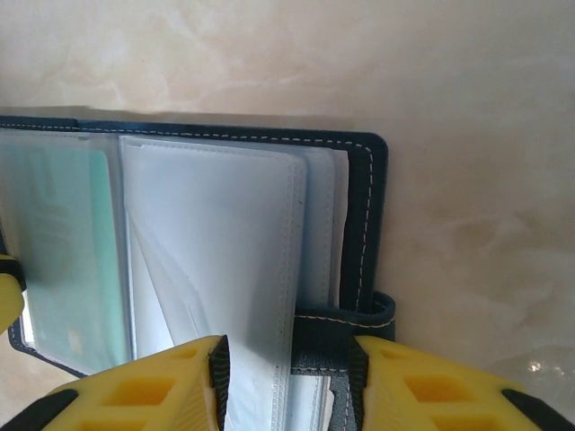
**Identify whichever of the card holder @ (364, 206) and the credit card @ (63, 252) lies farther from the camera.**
The credit card

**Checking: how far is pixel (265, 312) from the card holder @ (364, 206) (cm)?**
3.9cm

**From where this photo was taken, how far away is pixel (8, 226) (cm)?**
14.0cm

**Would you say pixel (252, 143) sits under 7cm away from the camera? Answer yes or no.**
No

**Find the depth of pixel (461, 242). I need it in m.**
0.086m

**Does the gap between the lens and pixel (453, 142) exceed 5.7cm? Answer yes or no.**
Yes

